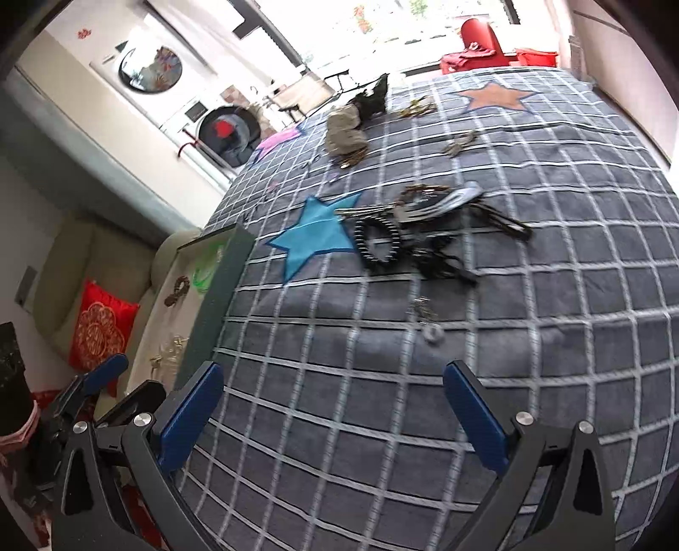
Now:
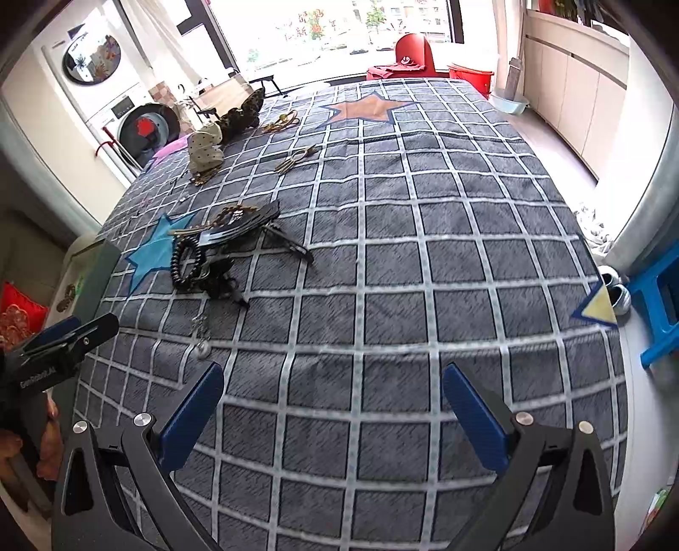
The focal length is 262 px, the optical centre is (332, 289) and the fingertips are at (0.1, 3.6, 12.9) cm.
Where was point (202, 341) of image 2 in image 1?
[430, 323]
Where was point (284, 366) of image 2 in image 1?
[531, 340]
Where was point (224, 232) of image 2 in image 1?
[424, 209]
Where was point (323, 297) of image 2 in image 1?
[549, 273]
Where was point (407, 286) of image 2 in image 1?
[605, 263]
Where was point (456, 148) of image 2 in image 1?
[594, 141]
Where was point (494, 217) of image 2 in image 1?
[640, 206]
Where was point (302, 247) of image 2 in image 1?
[521, 226]
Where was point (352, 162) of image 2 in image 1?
[518, 148]
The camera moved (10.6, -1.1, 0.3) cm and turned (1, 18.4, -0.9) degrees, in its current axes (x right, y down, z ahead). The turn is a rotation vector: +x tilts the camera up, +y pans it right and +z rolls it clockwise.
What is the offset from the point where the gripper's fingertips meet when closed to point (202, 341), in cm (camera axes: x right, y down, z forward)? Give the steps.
Match in image 1: (430, 323)
Lens distortion: too large to triangulate
Depth ≈ 17.8 cm
Right of the camera ≈ -9.8 cm
Down from the camera ≈ 3.9 cm
From the fingertips = (right, down, depth) − fingertips = (-9.8, 3.9, 17.8) − (0.1, 3.6, 12.9) = (-9.9, 0.3, 4.9) cm
Between the fingers? no
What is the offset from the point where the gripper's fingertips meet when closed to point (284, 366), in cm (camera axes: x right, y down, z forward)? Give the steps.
Match in image 1: (531, 340)
Lens distortion: too large to triangulate
Depth ≈ 15.3 cm
Right of the camera ≈ -2.9 cm
Down from the camera ≈ 4.7 cm
From the fingertips = (right, down, depth) − fingertips = (-2.9, 4.7, 15.3) − (0.1, 3.6, 12.9) = (-3.0, 1.1, 2.4) cm
Between the fingers? no
